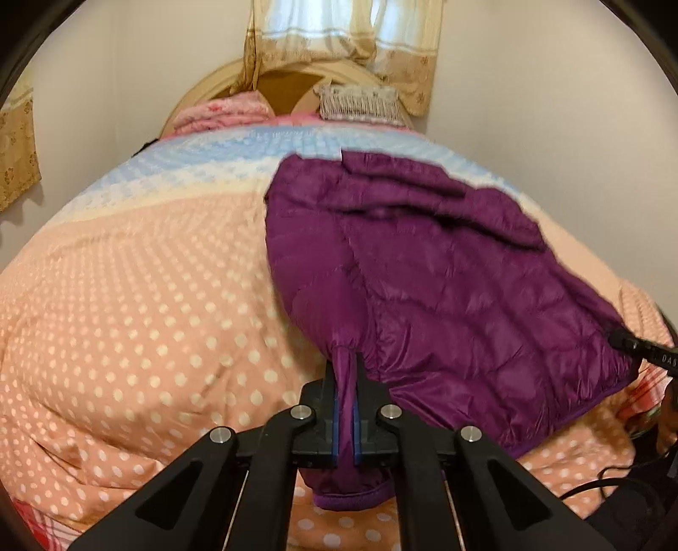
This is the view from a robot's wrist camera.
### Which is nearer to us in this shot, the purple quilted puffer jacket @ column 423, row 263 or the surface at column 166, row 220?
purple quilted puffer jacket @ column 423, row 263

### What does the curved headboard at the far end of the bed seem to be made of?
The headboard seems to be made of wood.

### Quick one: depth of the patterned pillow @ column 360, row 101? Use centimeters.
138.7

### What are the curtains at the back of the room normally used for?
Covering a window

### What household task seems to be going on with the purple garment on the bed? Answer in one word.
Folding

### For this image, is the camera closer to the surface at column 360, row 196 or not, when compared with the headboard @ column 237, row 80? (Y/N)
Y

